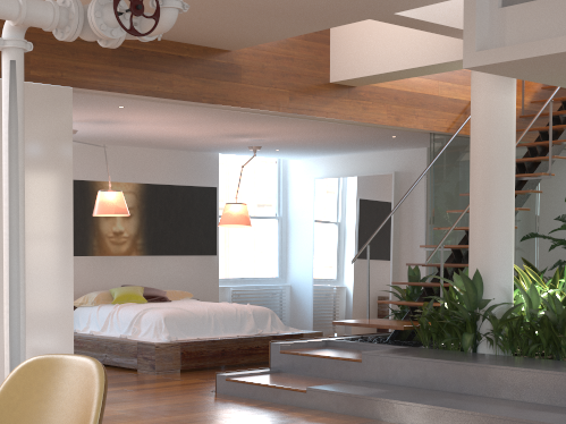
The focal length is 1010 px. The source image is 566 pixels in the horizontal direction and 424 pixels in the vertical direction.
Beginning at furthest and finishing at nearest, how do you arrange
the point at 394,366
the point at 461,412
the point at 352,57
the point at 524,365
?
the point at 352,57, the point at 394,366, the point at 524,365, the point at 461,412

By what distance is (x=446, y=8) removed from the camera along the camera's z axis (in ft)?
23.9

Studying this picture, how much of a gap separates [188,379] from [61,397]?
16.9 feet

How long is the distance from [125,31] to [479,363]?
3.49 meters

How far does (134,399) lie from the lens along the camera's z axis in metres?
7.51

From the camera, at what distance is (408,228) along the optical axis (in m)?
12.3

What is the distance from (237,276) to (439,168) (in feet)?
13.0

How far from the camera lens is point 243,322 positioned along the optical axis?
10.2m

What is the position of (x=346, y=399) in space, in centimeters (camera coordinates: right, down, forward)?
(44, 130, 694)

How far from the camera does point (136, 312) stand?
985 cm

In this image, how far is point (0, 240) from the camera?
6.54 m

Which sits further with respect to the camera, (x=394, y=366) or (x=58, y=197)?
(x=394, y=366)

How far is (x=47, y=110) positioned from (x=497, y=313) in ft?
11.8

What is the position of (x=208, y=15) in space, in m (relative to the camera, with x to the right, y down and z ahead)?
(-0.51, -1.31, 6.82)

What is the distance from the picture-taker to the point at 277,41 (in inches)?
330

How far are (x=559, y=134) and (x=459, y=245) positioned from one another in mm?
1879

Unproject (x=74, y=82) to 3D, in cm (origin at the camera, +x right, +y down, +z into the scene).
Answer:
(-145, -90, 699)

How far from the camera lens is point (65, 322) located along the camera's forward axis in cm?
687

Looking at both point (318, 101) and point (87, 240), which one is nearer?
point (318, 101)

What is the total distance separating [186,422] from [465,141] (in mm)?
4978

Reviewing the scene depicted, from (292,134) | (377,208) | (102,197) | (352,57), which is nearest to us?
(352,57)

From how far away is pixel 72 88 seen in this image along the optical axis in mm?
6980

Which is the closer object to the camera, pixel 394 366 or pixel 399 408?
pixel 399 408
